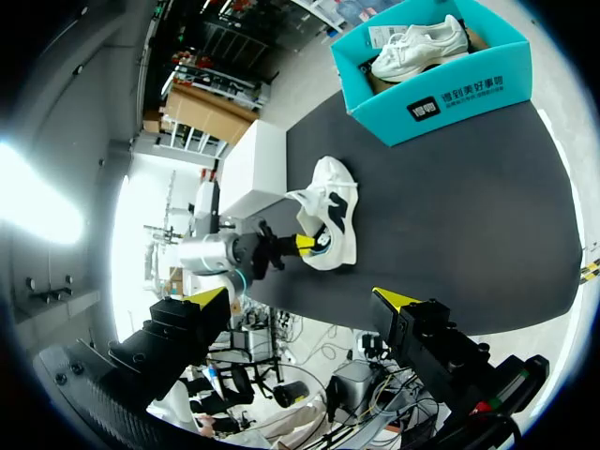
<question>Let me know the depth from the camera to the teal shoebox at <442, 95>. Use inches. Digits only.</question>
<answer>8.6</answer>
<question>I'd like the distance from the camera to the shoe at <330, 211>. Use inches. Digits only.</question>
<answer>17.3</answer>
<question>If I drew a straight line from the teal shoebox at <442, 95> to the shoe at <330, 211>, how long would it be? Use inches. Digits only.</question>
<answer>13.3</answer>
